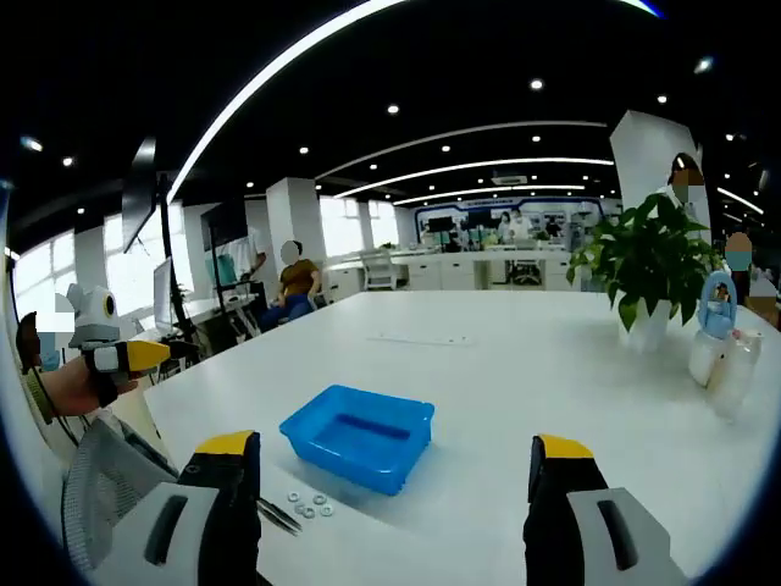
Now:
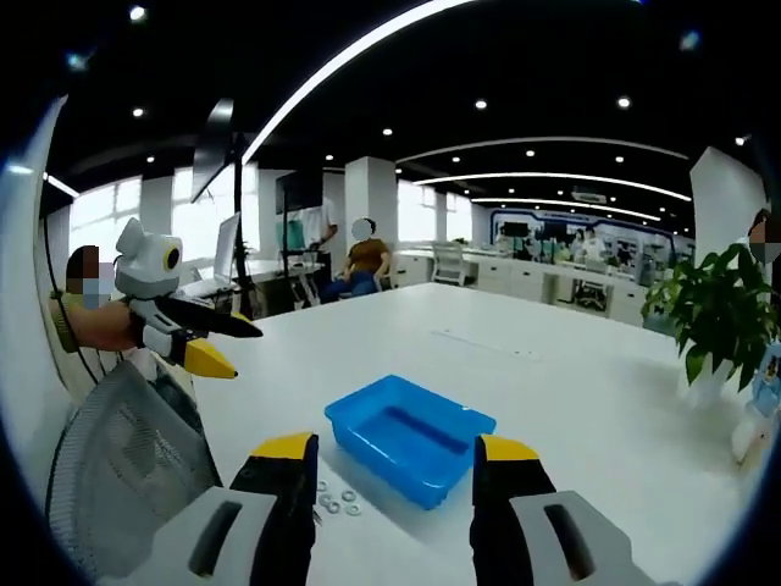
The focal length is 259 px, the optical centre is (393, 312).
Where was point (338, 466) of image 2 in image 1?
[305, 476]
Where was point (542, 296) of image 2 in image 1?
[475, 283]
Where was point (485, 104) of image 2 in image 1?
[397, 108]
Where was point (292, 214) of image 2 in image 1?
[220, 248]
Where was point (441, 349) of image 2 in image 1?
[378, 353]
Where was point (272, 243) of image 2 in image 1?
[205, 281]
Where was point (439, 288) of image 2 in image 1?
[373, 296]
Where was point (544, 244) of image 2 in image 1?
[471, 233]
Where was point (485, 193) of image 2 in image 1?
[405, 195]
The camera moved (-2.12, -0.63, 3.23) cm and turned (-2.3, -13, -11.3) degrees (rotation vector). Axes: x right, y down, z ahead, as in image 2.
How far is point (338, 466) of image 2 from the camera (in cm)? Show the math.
Match in image 1: (305, 476)
Lens distortion: too large to triangulate
Depth ~ 25.5 cm
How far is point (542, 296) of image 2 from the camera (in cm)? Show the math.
Match in image 1: (475, 283)
Lens distortion: too large to triangulate
Depth ~ 235.5 cm
